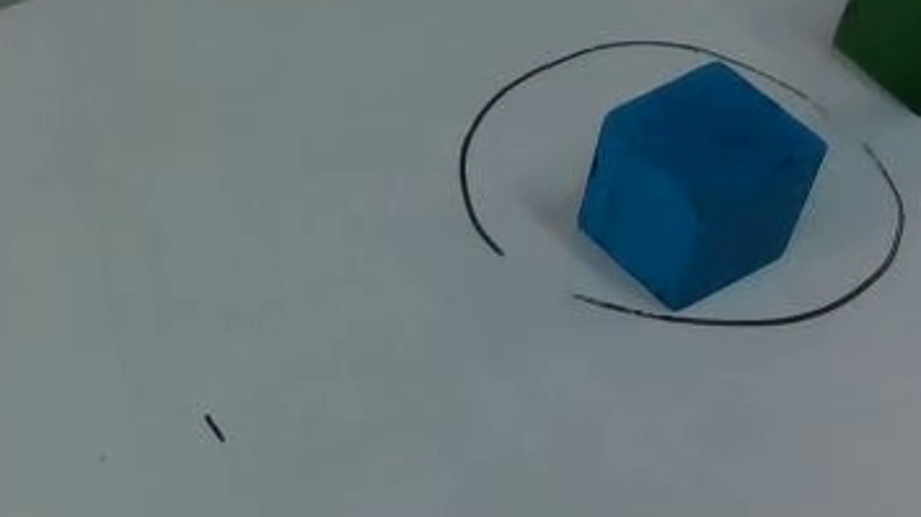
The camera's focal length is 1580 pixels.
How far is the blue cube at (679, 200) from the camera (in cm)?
47.8
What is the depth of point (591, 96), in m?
0.581
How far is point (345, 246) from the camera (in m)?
0.531
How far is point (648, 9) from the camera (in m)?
0.616
